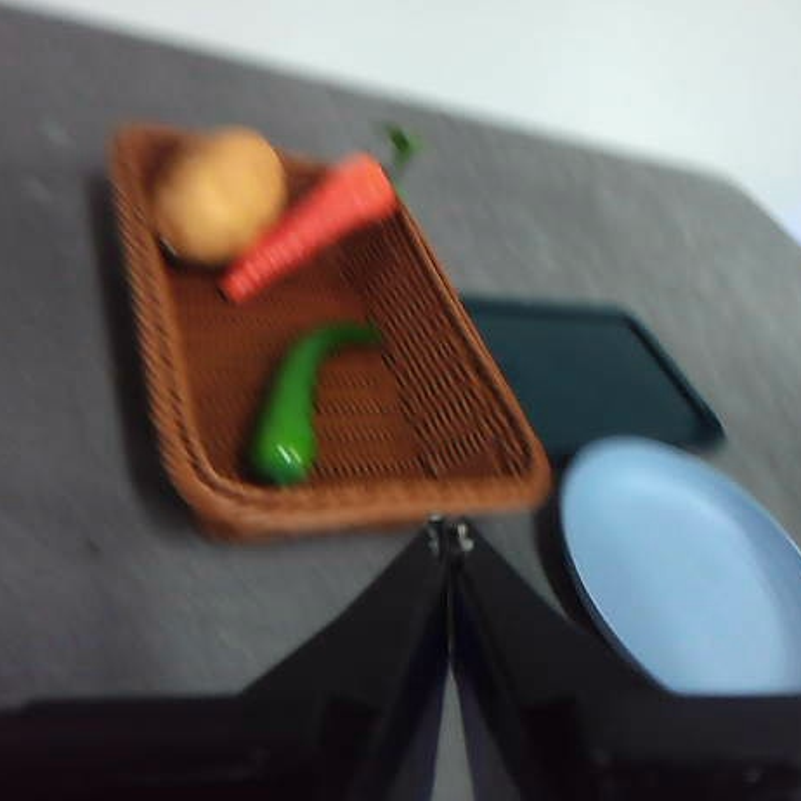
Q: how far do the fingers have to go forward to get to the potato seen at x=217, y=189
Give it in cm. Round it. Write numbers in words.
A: thirty-four centimetres
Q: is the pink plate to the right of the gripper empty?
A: It's empty, but it's light blue, not pink.
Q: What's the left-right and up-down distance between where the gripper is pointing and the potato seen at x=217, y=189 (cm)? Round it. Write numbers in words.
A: thirteen centimetres to the left and two centimetres up
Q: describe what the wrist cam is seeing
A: A blurry view of a gripper over a gray surface, with a brown woven basket holding a few vegetables, a dark tray and a pale blue plate.
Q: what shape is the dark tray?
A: Rectangular, with rounded corners.
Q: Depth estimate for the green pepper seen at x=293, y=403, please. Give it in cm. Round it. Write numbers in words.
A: forty centimetres
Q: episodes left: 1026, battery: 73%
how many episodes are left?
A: 1026 episodes
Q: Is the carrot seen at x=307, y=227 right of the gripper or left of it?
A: left
